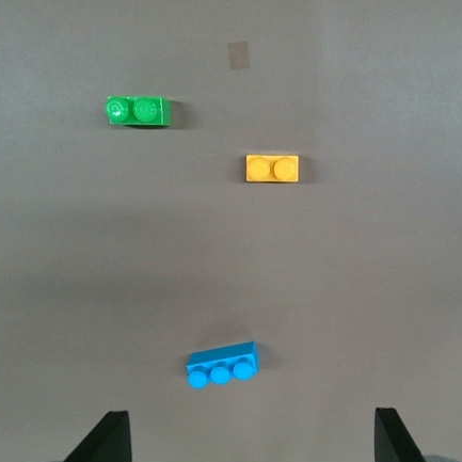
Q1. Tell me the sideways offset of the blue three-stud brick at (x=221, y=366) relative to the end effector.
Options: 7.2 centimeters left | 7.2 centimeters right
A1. 7.2 centimeters left

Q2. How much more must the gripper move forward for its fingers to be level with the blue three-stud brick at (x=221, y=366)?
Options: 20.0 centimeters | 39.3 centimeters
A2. 39.3 centimeters

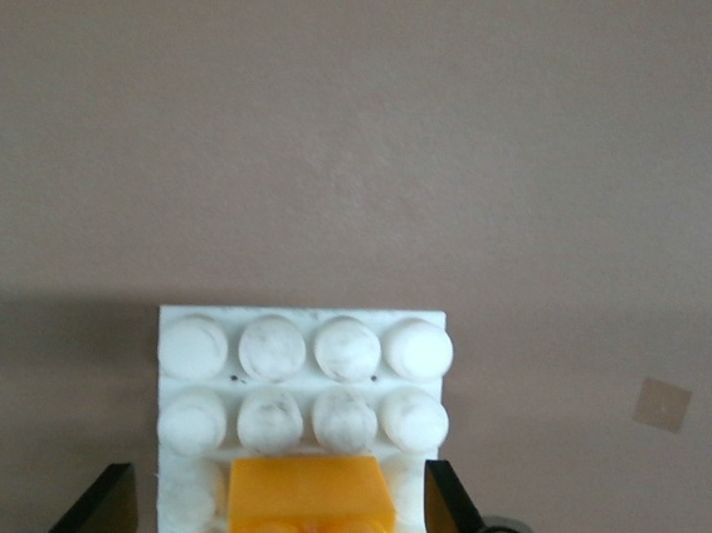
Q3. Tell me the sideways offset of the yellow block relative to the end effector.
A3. 1.0 centimeters right

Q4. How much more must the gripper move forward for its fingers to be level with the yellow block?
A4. 0.6 centimeters

